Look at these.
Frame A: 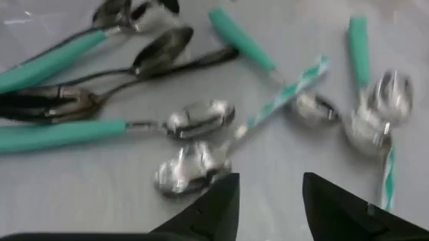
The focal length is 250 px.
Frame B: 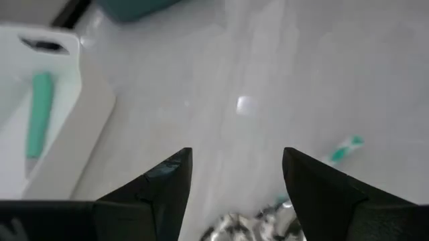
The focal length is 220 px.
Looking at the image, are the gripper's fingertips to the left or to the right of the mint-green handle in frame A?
Right

